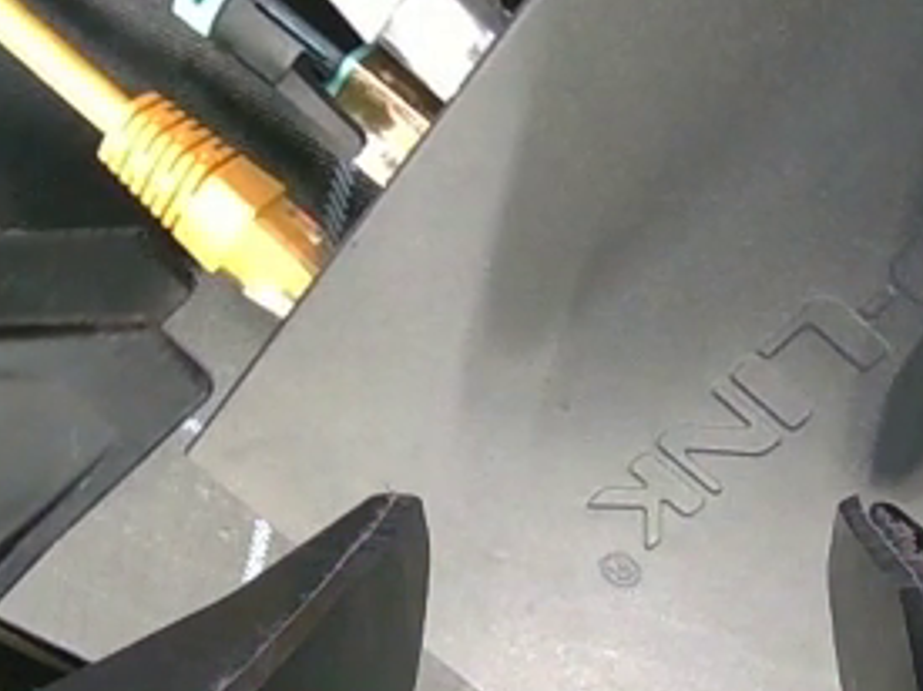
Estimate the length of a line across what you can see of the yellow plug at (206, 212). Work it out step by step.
Real size ≈ 1.4 cm
Edge pixels: (183, 244), (247, 158)
Apparent size = √((247 − 183)² + (244 − 158)²) = 107 px
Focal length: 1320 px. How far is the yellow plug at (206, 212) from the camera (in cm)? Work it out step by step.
Distance = focal length × real size ÷ apparent size = 1320 × 1.4 ÷ 107 = 17.3 cm
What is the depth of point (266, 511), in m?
0.184
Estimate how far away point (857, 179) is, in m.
0.135
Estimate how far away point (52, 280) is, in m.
0.184
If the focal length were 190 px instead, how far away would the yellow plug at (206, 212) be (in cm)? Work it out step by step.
Distance = focal length × real size ÷ apparent size = 190 × 1.4 ÷ 107 = 2.5 cm
